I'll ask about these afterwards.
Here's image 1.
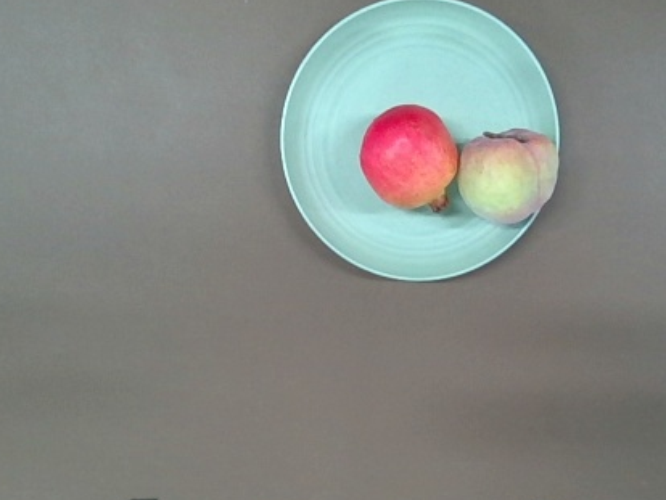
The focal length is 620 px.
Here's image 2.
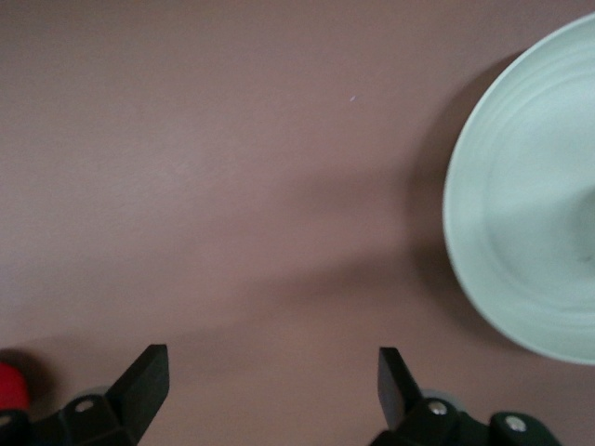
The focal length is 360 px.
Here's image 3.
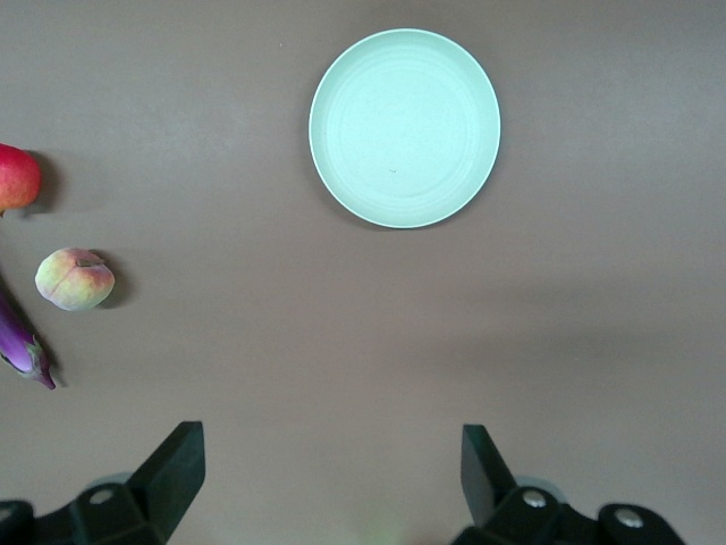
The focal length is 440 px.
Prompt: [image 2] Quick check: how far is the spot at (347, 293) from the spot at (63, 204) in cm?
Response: 22.6 centimetres

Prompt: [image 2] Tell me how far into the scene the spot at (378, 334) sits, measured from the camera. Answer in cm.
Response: 27.5 centimetres

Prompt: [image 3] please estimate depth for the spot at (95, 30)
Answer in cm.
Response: 51.9 centimetres

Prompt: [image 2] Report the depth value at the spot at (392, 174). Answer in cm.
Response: 25.6 centimetres

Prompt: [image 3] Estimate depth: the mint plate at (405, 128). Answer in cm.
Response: 53.6 centimetres

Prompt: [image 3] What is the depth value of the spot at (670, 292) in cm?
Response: 57.2 centimetres

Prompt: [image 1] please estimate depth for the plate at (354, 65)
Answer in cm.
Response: 52.2 centimetres

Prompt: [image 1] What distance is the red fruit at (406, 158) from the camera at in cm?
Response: 46.9 centimetres

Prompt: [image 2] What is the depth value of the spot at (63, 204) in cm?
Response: 27.2 centimetres

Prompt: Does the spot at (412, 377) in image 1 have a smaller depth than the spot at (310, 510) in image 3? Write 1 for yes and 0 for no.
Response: 1

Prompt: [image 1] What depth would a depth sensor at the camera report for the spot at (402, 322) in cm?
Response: 54.7 centimetres

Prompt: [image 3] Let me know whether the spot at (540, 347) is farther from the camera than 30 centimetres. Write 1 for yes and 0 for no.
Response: 1

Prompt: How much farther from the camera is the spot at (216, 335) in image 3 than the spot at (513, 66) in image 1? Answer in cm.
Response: 8.3 centimetres

